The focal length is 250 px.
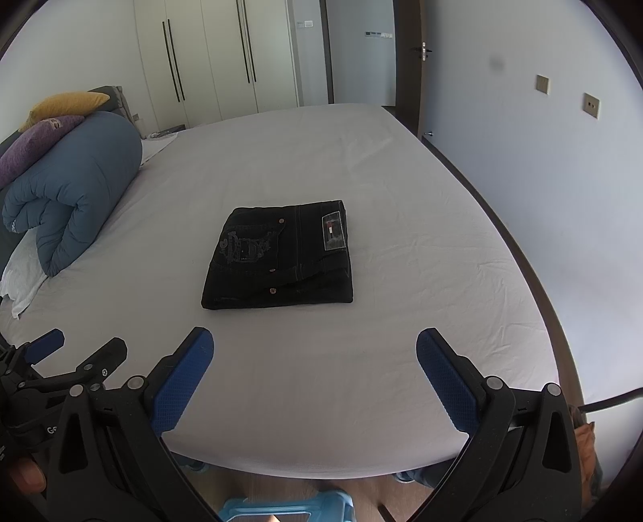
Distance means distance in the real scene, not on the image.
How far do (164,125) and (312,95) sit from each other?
204.2 cm

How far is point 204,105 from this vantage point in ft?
7.96

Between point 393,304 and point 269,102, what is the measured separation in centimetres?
306.9

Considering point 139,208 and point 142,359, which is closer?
point 142,359

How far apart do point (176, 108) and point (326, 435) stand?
11.887ft

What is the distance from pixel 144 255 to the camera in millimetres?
512

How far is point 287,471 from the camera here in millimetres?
234

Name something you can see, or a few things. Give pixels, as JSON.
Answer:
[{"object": "light-blue stool", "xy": [281, 510]}, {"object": "pants", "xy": [281, 257]}]

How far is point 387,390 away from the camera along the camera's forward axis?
0.29 metres

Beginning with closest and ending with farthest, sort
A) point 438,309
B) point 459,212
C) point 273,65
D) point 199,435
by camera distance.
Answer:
1. point 199,435
2. point 438,309
3. point 459,212
4. point 273,65

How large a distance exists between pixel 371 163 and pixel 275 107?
8.445 ft

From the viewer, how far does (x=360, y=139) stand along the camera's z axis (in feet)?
2.78

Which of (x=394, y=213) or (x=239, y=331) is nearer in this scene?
(x=239, y=331)

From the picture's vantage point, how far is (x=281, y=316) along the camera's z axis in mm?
378

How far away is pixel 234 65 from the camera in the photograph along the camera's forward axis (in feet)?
6.87

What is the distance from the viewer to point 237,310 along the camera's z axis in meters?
0.39

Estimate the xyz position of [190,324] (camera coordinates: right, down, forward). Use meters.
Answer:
(-0.218, 0.098, 0.376)

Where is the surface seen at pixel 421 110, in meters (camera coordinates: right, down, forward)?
(0.994, -1.516, 1.898)
